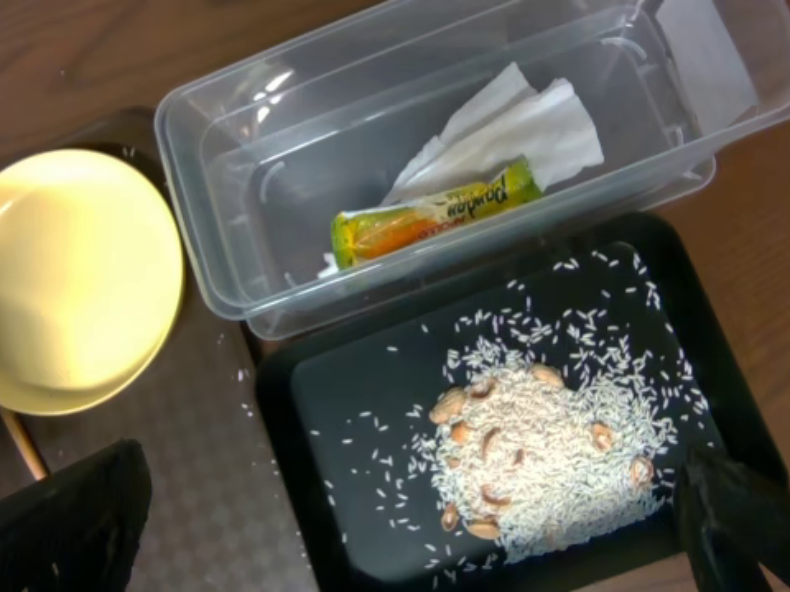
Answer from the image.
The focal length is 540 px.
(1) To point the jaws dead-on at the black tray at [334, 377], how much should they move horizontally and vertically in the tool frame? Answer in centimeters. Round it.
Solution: 5 left and 13 down
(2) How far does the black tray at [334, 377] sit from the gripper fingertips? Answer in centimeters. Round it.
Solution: 27
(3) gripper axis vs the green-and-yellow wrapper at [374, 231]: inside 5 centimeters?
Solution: yes
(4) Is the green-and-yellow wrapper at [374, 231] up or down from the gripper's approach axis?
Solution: down
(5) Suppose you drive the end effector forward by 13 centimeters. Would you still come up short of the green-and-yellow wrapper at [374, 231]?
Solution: yes
